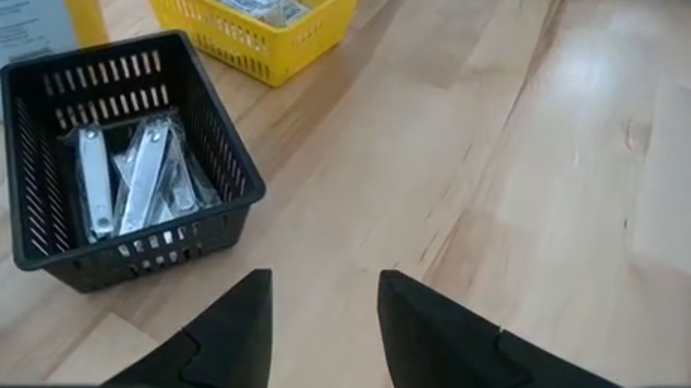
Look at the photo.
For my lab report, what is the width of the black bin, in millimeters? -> 112
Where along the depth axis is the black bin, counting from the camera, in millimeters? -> 302
